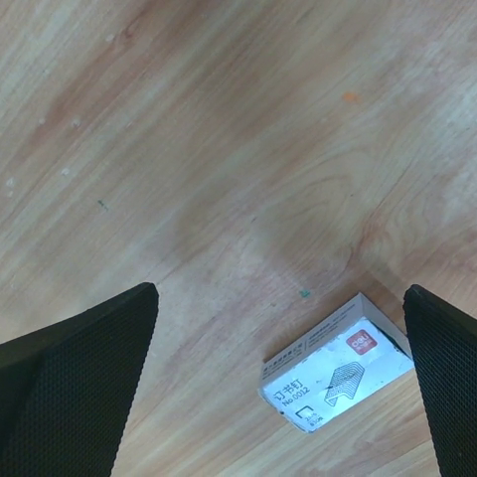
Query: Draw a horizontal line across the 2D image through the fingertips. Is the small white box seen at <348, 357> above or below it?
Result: below
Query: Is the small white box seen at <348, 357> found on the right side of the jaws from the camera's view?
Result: yes
